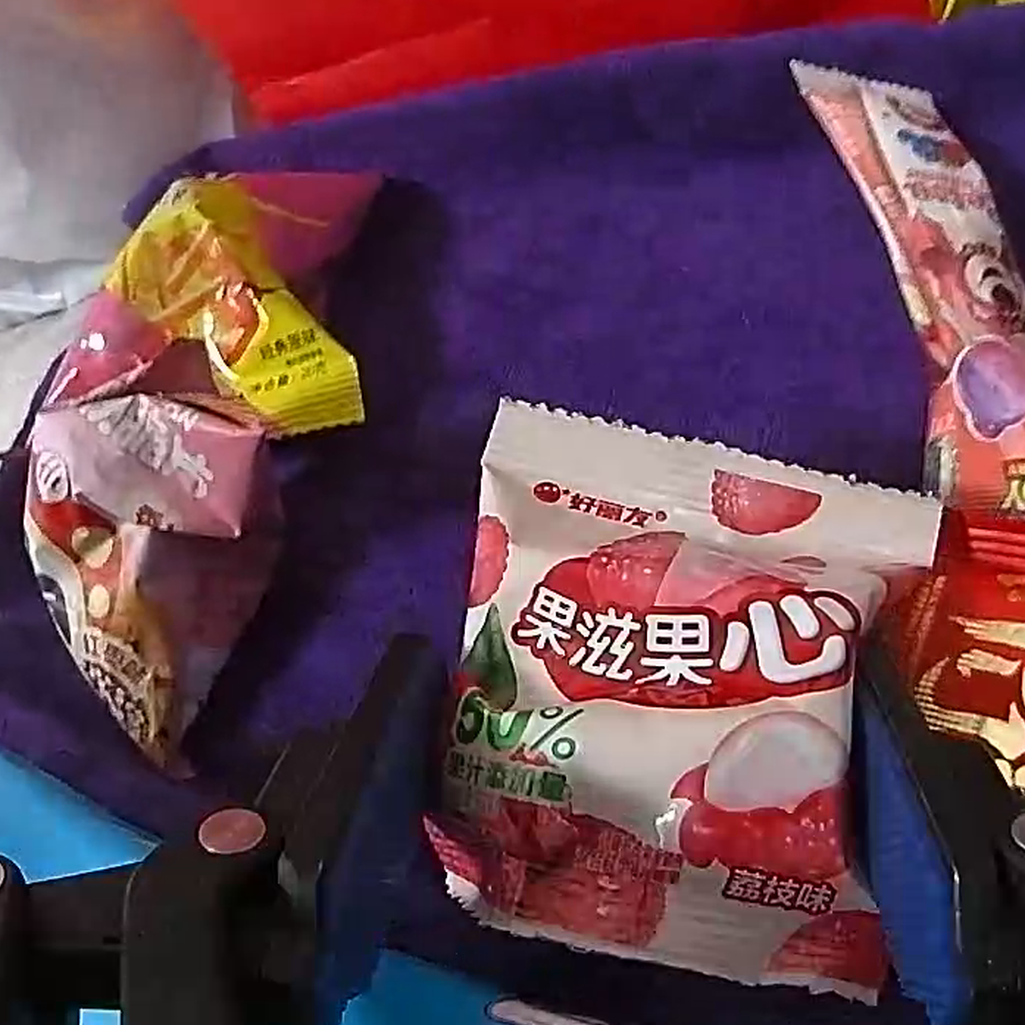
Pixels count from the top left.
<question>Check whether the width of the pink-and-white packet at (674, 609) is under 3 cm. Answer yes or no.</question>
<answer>No</answer>
